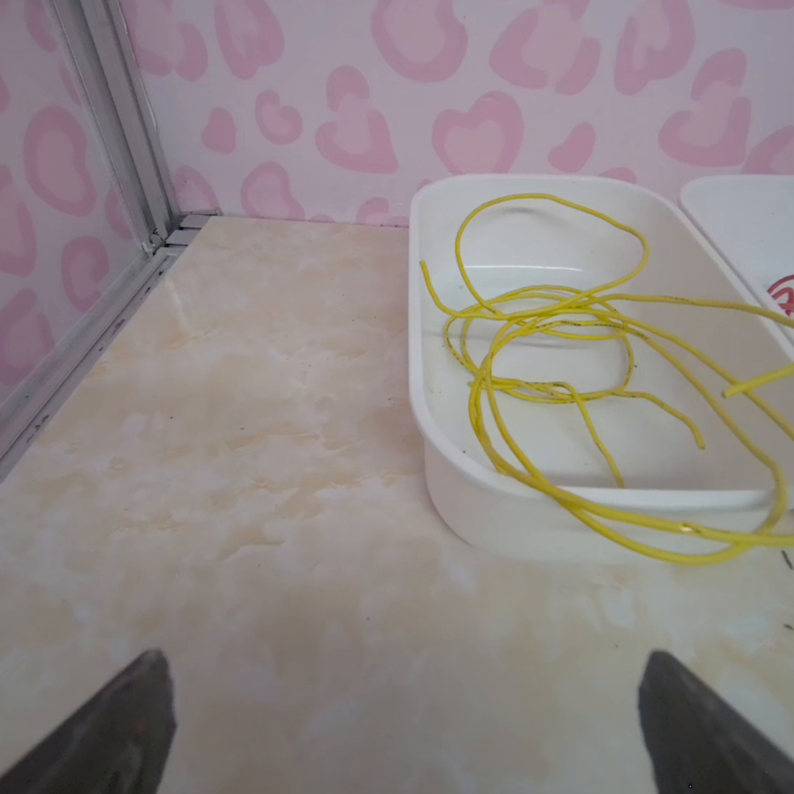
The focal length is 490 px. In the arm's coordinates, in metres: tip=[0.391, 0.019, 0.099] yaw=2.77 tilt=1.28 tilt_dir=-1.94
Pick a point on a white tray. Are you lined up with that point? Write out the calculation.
White tray: at (531, 241)
Spot straight below the gripper: (391, 791)
Error right in the image ≈ 0.096 m
Error up in the image ≈ 0.288 m
Image right, in the arm's axes = (cos(yaw), sin(yaw)) = (cos(2.77), sin(2.77)) = (-0.932, 0.363)
Image up, in the arm's axes = (-sin(yaw), cos(yaw)) = (-0.363, -0.932)
Move = error right × image right + error up × image up = 0.096 × (-0.932, 0.363) + 0.288 × (-0.363, -0.932) = (-0.194, -0.234) m
Goal = tip + move = (0.391, 0.019) + (-0.194, -0.234) = (0.197, -0.215) m
Length of the move = √((-0.194)² + (-0.234)²) = 0.304 m
Lined up (within 0.02 m)? 0.304 ≥ 0.02, so no
